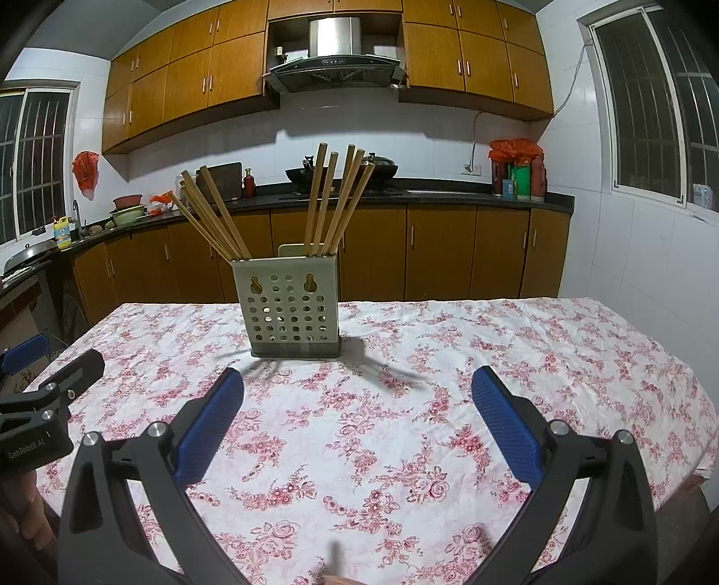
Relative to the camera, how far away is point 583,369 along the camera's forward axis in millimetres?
301

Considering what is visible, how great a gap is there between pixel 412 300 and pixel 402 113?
1.381 metres

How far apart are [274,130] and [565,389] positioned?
2.219 meters

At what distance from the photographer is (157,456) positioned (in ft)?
0.167

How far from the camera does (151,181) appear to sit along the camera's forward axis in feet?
6.081

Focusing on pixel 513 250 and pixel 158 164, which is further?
pixel 158 164

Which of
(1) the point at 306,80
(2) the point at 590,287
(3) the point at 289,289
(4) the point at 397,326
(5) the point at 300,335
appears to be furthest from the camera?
(1) the point at 306,80

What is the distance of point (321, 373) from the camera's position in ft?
1.127

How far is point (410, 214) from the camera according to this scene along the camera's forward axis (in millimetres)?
1476

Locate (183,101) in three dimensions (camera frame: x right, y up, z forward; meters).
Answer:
(-1.239, 1.349, 1.313)

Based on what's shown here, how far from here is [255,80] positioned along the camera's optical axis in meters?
1.302

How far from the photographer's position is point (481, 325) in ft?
1.468

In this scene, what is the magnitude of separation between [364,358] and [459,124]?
82.39 inches

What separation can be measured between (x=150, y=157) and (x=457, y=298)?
2.834 m

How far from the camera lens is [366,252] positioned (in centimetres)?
155.9

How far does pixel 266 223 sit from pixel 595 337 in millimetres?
1554

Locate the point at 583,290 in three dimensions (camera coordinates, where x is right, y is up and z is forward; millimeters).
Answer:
(1459, 17, 1378)

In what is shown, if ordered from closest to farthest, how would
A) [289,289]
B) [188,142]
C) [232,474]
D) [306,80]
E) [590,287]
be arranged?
1. [232,474]
2. [289,289]
3. [590,287]
4. [306,80]
5. [188,142]

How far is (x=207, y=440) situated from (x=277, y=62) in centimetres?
233.7

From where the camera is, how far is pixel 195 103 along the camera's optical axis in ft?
4.368

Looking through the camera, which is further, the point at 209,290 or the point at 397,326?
the point at 209,290

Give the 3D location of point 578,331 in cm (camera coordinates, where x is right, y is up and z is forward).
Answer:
(41.7, -7.4, 40.1)
